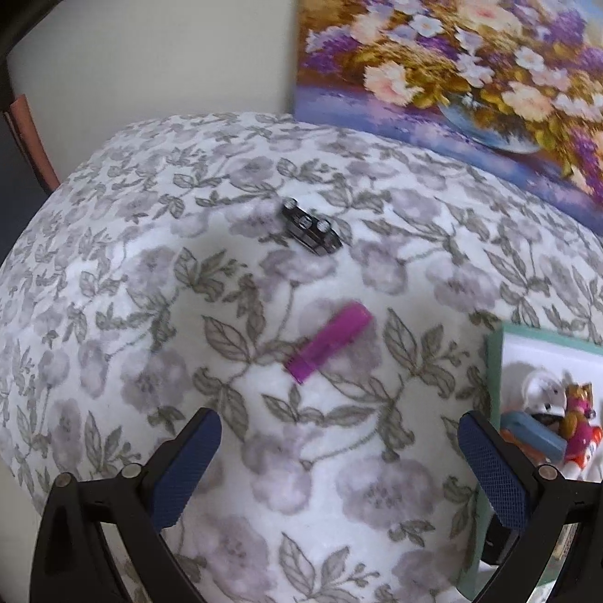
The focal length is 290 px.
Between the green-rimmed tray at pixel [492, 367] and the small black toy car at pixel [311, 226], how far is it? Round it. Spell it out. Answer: Eight inches
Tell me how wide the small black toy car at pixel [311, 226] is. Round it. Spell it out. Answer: One inch
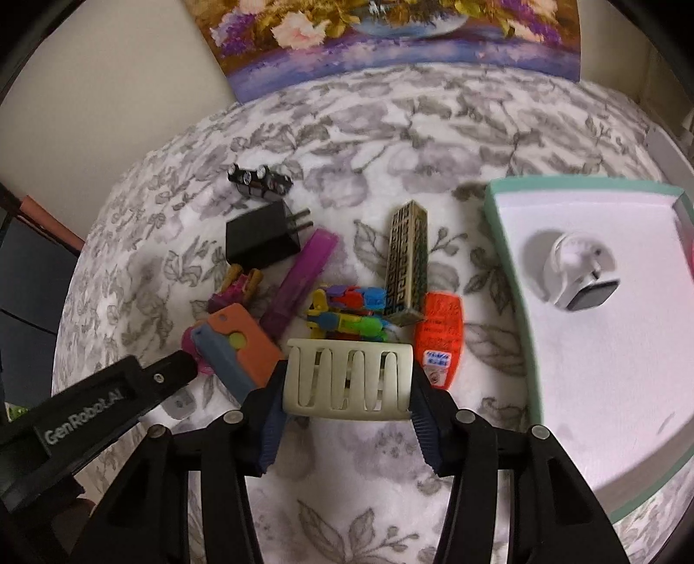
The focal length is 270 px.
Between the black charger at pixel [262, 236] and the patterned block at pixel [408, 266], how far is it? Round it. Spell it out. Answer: Four inches
